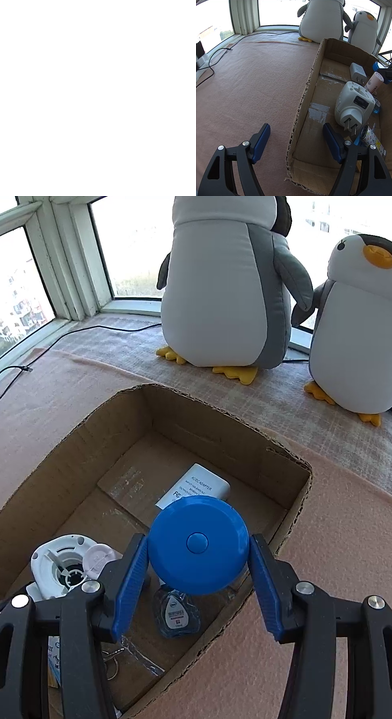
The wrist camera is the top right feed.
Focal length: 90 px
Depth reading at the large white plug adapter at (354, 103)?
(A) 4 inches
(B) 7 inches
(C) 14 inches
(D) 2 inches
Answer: (A)
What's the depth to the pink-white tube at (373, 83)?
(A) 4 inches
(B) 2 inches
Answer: (A)
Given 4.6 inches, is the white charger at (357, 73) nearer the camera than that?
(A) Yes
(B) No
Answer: (B)
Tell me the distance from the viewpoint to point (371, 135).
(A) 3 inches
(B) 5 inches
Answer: (A)
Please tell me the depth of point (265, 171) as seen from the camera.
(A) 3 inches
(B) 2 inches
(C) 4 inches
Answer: (C)
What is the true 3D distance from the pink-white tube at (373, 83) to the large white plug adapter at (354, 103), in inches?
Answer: 2 inches.
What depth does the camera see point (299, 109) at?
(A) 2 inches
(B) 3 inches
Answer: (B)
